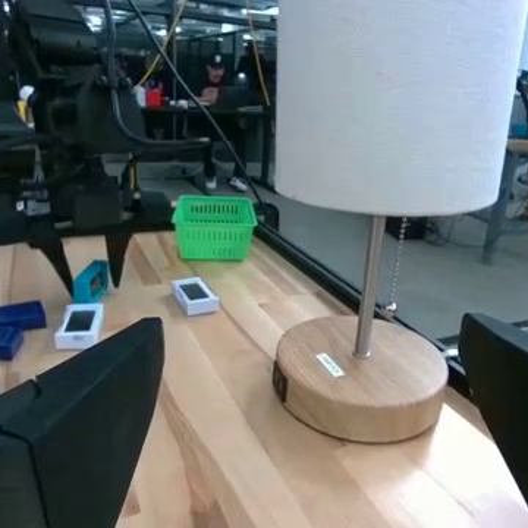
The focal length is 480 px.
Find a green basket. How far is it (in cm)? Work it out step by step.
Position in the image: (225, 229)
Edge pixels: (176, 227), (254, 227)
Size in pixels = 254 - 176 = 78 px
Real size ≈ 10.3 cm
Distance = focal length · real size / size in pixels = 480 · 10.3 / 78 = 63.4 cm
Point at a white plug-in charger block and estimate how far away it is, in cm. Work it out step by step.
Position in the image: (195, 295)
Edge pixels: (176, 299), (212, 293)
Size in pixels = √((212 - 176)² + (299 - 293)²) = 36 px
Real size ≈ 4.0 cm
Distance = focal length · real size / size in pixels = 480 · 4.0 / 36 = 53.3 cm
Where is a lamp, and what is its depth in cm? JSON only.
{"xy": [396, 68], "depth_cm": 25.2}
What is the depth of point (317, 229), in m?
3.75
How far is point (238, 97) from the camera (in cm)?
450.9
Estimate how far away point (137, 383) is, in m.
0.09
